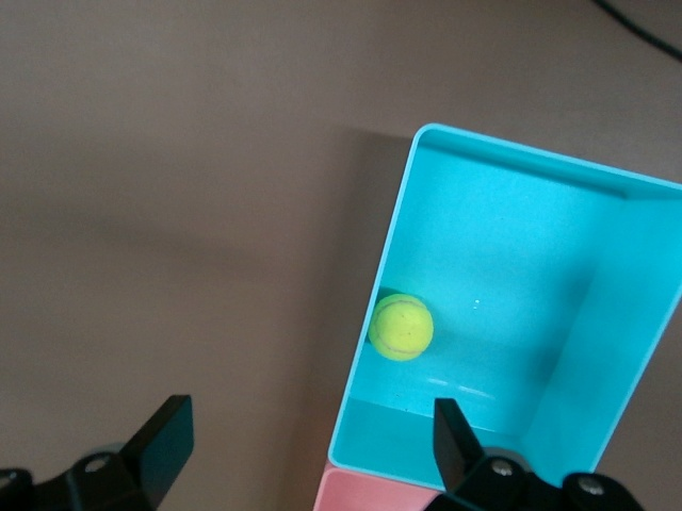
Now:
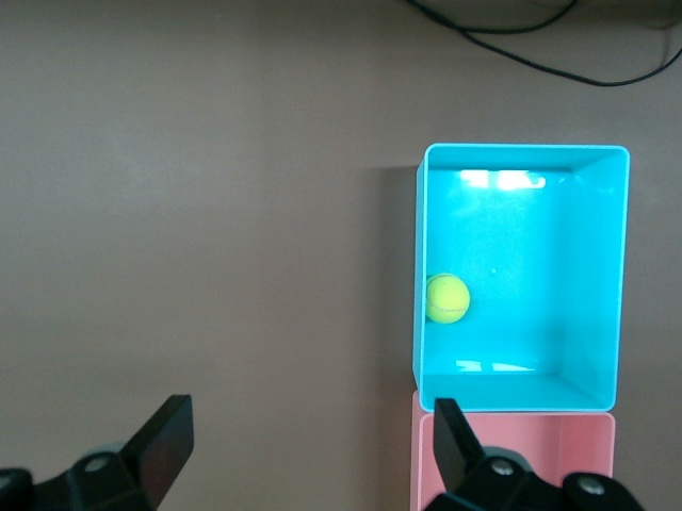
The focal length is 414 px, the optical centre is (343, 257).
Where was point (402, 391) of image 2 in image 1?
[327, 412]
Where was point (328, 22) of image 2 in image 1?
out of view
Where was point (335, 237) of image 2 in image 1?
[280, 211]
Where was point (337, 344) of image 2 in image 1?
[258, 341]
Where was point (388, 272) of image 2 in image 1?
[340, 271]
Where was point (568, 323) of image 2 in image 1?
[552, 387]
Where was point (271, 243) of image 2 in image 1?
[196, 199]
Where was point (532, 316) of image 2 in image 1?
[509, 367]
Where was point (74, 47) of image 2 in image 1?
out of view
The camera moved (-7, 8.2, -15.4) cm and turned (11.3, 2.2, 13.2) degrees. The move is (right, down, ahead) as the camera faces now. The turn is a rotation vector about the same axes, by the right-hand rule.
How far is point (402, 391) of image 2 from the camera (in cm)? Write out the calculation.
In image 1: (327, 412)
Lens distortion: small
Corrected for the turn = (327, 412) rotated by (-11.3, -2.2, -13.2) degrees = (358, 515)
Disparity in y = 515 - 391 = 124 px
Pixels from centre = 515 - 257 = 258 px
Depth = (focal length * move down - pixels from centre * move ahead) / disparity = (414 * 8.2 - 258 * (-15.4)) / 124 = (3394.8 - (-3973.2)) / 124 = 7368 / 124 = 59.4 cm
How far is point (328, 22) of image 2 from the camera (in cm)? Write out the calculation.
In image 1: out of view, so can't triangulate
Estimated depth: about 56.0 cm
